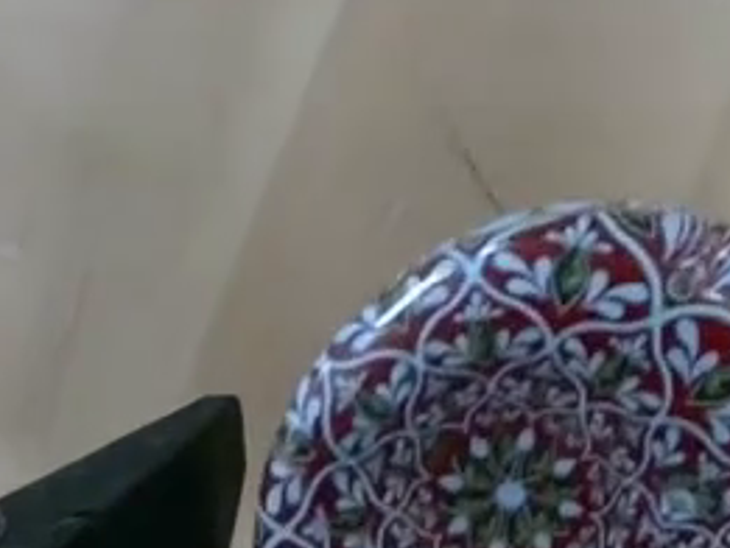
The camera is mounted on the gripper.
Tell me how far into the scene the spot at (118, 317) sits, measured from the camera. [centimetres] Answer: 11.7 centimetres
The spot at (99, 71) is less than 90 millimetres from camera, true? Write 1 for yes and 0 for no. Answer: 0
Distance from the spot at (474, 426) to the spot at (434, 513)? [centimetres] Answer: 0.9 centimetres
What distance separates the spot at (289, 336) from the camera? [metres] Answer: 0.113 metres
